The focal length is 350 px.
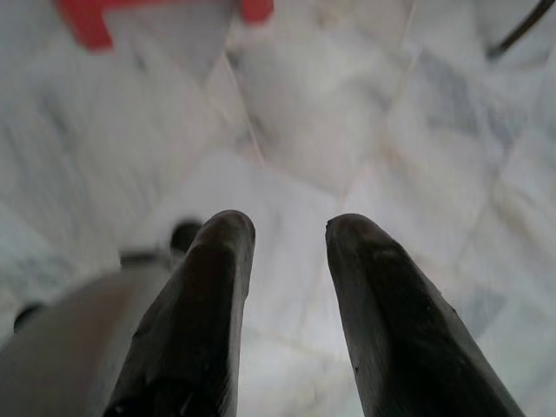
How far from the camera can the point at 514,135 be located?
0.736 meters

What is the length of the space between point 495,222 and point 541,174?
0.151m

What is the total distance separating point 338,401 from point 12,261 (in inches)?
25.98

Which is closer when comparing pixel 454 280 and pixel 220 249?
pixel 220 249

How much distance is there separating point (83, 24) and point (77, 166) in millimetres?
229

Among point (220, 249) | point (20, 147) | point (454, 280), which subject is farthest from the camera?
point (454, 280)

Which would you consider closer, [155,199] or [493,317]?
[155,199]

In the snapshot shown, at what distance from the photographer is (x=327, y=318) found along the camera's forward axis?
684mm

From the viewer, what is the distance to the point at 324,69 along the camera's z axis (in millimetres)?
664

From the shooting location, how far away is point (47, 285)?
2.029 feet

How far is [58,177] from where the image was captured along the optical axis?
2.004ft

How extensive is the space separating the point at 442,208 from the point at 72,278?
28.32 inches

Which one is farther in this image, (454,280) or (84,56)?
(454,280)

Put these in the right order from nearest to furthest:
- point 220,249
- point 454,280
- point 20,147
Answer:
point 220,249 → point 20,147 → point 454,280

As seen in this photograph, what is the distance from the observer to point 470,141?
0.718 m

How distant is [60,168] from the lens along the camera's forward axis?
61.1 cm

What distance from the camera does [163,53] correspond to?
622 millimetres

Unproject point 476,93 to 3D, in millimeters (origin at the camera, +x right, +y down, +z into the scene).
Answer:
(414, -225, 717)

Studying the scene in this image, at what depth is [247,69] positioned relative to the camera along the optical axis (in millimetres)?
643

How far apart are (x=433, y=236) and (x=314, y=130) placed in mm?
327

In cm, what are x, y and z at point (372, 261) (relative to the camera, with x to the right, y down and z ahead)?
(1.9, 1.2, 6.9)

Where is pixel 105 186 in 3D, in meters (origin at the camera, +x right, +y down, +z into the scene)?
(-0.301, -0.029, 0.622)

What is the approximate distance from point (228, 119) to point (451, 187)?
0.469 m
